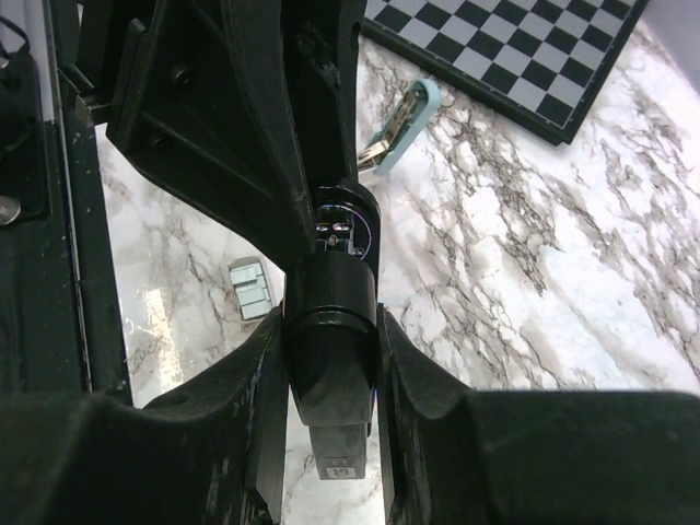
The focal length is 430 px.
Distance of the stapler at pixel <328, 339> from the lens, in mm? Around 118 millimetres.
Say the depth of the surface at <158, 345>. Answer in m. That's 0.361 metres.
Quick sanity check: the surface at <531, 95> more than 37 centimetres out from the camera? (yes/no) yes
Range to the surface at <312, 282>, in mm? Its depth is about 124 millimetres.
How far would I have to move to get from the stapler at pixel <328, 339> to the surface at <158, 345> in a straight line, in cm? The distance is about 29.4 centimetres.
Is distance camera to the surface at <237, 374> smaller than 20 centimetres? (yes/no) yes
